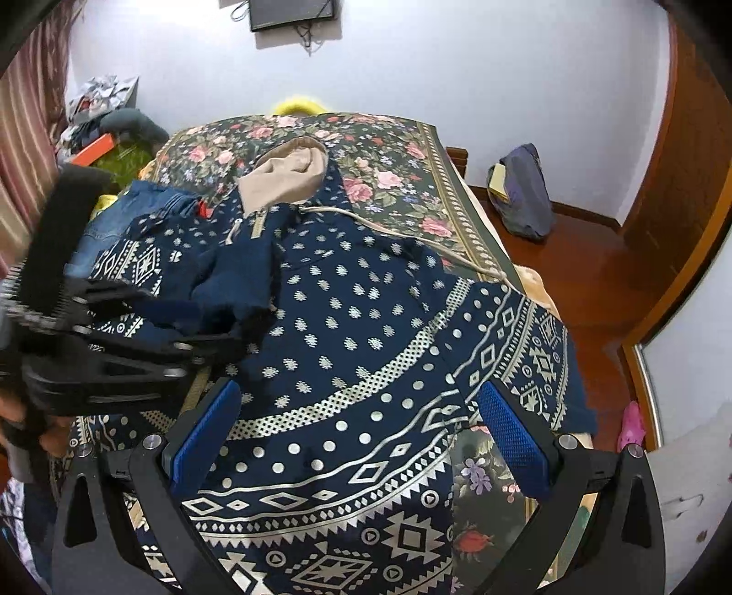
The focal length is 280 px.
Can you tell me which is farther away, the hoodie at (366, 348) or the bed at (403, 151)?
the bed
the depth at pixel (569, 191)? No need to be exact.
~126 centimeters
What is the depth value of the dark sleeve at (234, 293)? No need to be exact.
~22 centimeters
If I'm looking through this camera, how far away is pixel (475, 327)? No need to be exact.
~24 centimeters
please estimate depth for pixel (283, 197)
No need to be exact.
~36 centimeters
How far from the camera would you say pixel (215, 321) is? No need to be exact.
~21 centimeters
